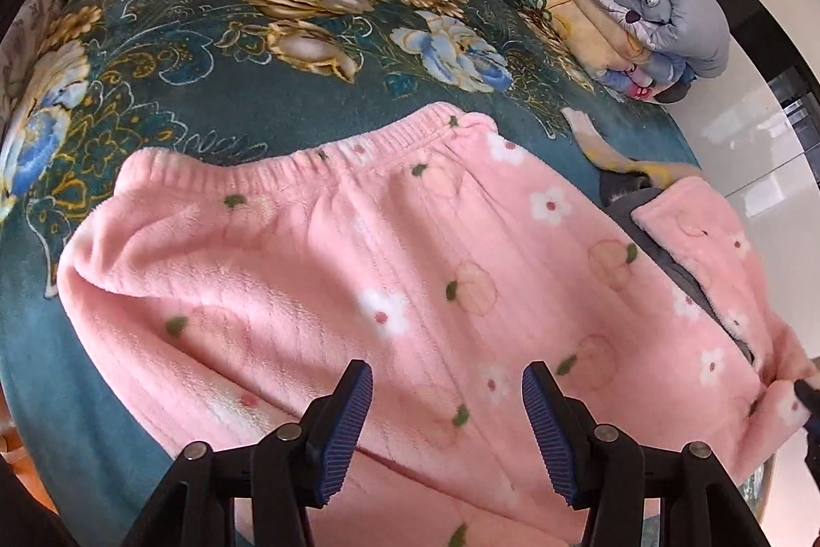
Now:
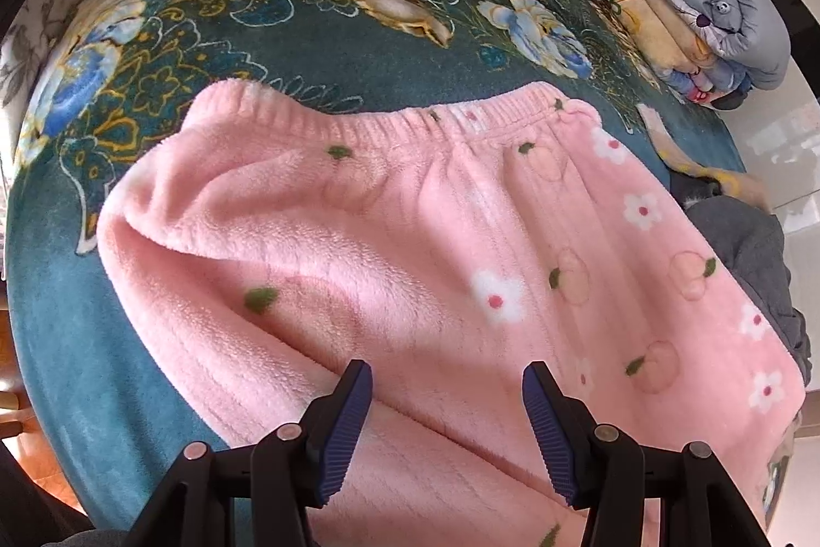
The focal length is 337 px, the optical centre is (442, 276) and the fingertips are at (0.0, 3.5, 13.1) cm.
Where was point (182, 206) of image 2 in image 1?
[112, 257]
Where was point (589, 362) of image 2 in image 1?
[499, 366]
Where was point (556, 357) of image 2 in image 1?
[446, 364]
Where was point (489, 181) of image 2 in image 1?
[370, 208]
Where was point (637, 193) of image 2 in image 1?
[542, 190]
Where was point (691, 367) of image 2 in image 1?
[629, 357]
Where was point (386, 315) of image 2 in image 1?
[272, 331]
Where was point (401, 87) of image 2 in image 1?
[304, 128]
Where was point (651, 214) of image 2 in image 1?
[559, 208]
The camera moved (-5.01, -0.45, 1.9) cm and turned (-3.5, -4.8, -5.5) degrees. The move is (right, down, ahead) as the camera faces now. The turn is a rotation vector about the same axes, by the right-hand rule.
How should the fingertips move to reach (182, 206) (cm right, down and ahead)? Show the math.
Same point in image 1: (112, 257)
Lens distortion: too large to triangulate
Estimated depth ≈ 9.1 cm
Right of the camera ≈ -9.3 cm
Down from the camera ≈ -2.5 cm
Offset = (right, down, depth) − fingertips = (-9.3, -2.5, 9.1) − (0.0, 3.5, 13.1) = (-9.3, -6.0, -4.0) cm
Between the fingers? no
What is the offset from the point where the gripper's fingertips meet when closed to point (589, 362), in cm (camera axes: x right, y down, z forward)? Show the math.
Same point in image 1: (499, 366)
Lens distortion: too large to triangulate
Estimated depth ≈ 21.1 cm
Right of the camera ≈ 10.1 cm
Down from the camera ≈ 5.8 cm
Offset = (right, down, depth) − fingertips = (10.1, 5.8, 21.1) − (0.0, 3.5, 13.1) = (10.1, 2.3, 8.0) cm
Between the fingers? no
